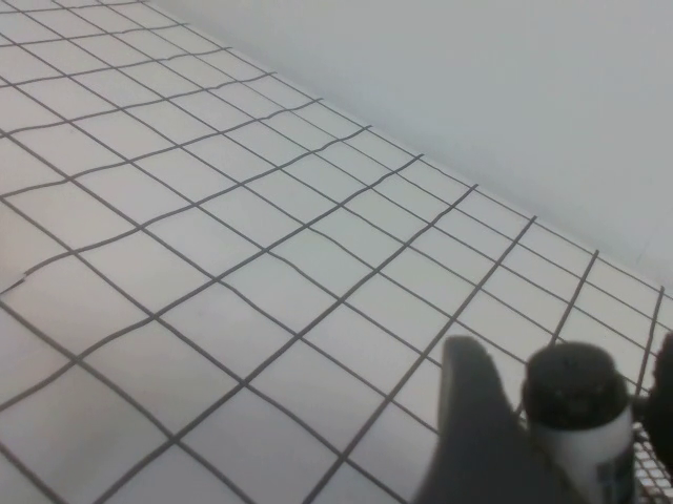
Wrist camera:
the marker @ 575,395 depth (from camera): 9.5 cm.
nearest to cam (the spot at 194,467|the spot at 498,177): The spot at 194,467.
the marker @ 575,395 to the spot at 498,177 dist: 41.2 cm.
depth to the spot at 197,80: 48.8 cm.
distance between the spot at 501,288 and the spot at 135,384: 22.5 cm.
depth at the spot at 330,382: 26.9 cm.
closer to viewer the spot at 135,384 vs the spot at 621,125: The spot at 135,384.
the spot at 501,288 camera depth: 37.8 cm.
